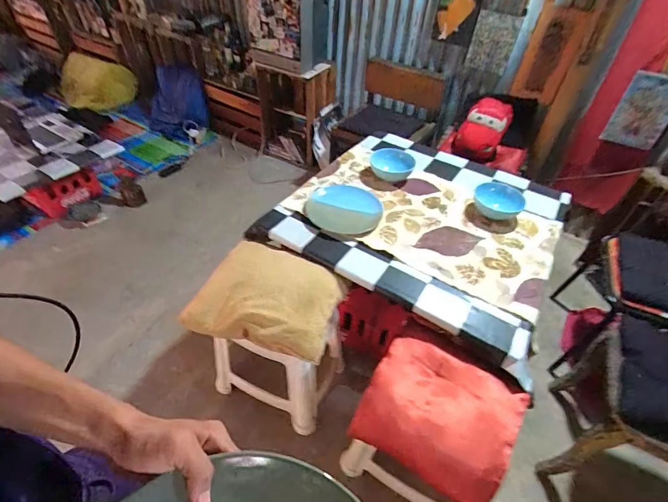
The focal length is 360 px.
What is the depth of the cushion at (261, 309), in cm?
103.9
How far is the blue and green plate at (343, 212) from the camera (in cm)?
123.4
